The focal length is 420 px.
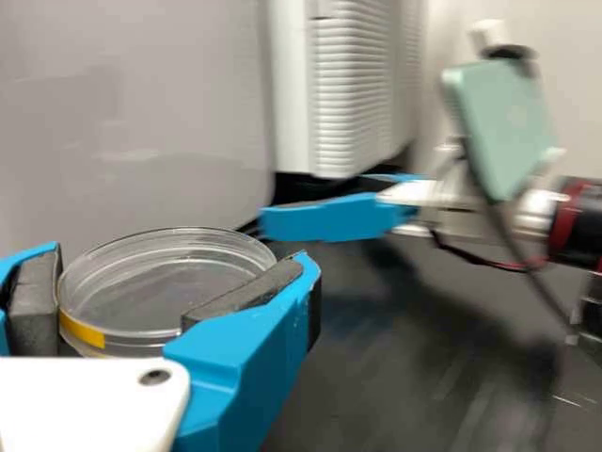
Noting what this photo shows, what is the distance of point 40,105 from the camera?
253 millimetres

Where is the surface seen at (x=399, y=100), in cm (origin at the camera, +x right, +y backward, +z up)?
(14.1, -59.3, 17.1)

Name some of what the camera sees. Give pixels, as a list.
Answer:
- yellow strip (82, 330)

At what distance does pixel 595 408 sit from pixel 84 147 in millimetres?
329

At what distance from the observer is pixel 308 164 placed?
485 millimetres

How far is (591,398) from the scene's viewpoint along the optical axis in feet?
0.707

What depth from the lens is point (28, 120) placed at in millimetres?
249

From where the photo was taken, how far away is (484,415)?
0.674 ft

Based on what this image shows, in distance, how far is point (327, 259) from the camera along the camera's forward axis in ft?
1.212

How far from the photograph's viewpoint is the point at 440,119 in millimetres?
735

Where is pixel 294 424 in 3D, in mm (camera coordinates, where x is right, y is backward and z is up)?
(-2, -200, -95)

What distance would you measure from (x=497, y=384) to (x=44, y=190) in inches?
11.22

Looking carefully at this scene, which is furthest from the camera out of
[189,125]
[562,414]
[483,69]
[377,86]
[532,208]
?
[377,86]

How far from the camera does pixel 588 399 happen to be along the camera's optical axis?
8.45 inches

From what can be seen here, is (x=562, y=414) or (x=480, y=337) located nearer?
(x=562, y=414)

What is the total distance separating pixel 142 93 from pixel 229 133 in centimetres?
10.0

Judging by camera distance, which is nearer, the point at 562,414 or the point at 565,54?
the point at 562,414

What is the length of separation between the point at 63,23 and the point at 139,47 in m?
0.054
